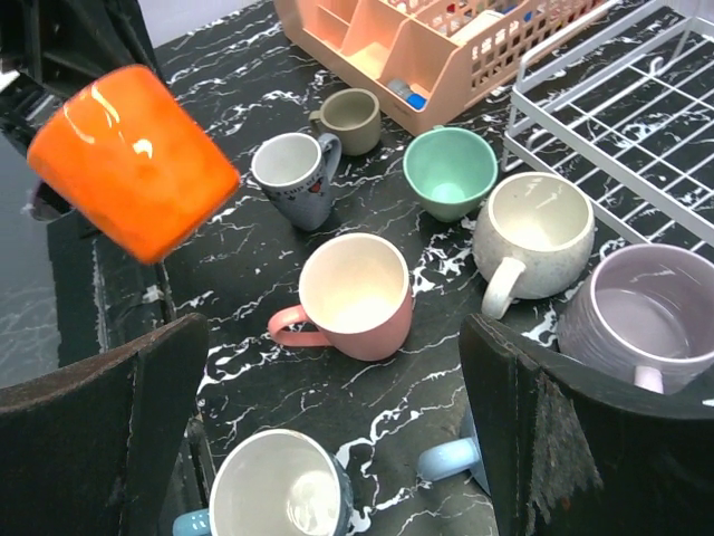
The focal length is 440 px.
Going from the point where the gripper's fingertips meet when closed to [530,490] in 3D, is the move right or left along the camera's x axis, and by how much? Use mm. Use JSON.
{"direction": "right", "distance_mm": 46}

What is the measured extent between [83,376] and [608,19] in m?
0.699

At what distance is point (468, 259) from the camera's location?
0.429 meters

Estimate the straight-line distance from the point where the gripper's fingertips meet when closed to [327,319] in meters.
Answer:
0.190

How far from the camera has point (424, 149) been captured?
1.452ft

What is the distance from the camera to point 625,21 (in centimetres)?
40.4

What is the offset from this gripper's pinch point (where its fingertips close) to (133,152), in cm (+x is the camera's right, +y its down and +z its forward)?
(-11.0, -8.0, 8.0)

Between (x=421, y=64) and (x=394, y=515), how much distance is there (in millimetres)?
478

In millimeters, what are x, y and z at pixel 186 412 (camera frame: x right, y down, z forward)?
(-50, 41, 129)

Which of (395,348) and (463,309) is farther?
(463,309)

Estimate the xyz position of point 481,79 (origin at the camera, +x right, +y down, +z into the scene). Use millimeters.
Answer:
(147, -228, 518)

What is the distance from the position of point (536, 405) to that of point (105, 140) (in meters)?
0.233

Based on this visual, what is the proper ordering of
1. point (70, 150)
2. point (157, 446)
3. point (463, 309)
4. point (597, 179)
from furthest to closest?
point (597, 179) > point (463, 309) > point (70, 150) > point (157, 446)

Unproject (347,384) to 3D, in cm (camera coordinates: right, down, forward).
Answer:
(-0.9, 10.0, 39.1)

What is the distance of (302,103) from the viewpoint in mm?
588

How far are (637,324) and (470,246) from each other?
158mm

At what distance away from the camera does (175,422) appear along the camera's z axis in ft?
0.394

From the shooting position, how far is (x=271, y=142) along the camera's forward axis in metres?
0.433

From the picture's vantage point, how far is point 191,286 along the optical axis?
0.474 meters

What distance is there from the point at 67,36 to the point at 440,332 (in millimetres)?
345

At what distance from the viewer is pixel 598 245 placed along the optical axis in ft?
1.353

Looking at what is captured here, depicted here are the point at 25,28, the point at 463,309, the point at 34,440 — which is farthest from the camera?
the point at 463,309

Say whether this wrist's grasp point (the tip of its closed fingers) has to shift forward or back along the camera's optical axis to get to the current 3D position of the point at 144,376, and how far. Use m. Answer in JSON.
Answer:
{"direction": "back", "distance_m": 0.047}

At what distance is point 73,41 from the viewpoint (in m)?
0.261

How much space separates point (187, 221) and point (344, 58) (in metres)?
0.395

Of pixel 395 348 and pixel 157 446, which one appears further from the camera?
pixel 395 348
